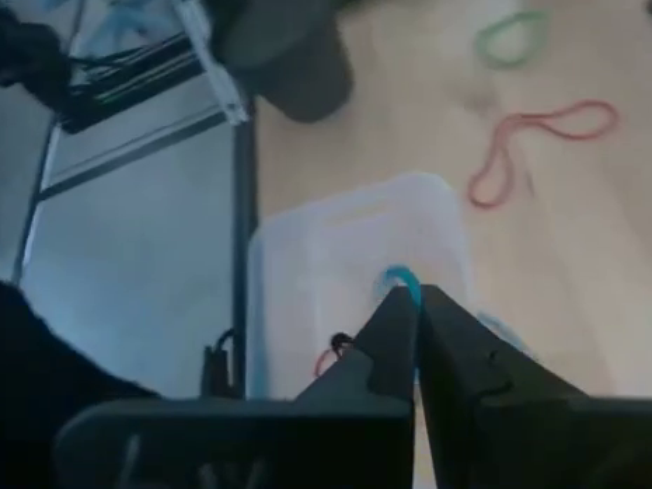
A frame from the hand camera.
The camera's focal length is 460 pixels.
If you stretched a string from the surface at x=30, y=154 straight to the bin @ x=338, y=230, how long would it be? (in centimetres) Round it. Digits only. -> 252
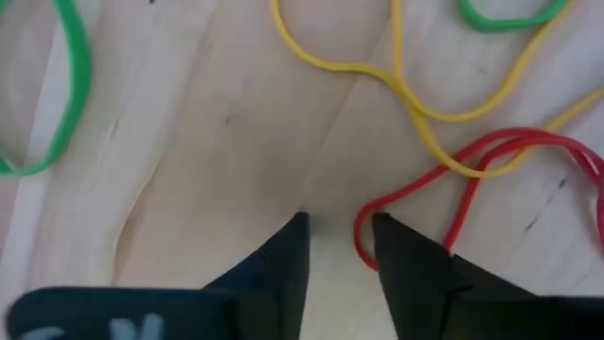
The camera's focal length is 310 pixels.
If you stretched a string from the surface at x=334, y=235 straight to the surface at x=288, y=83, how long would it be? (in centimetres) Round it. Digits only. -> 5
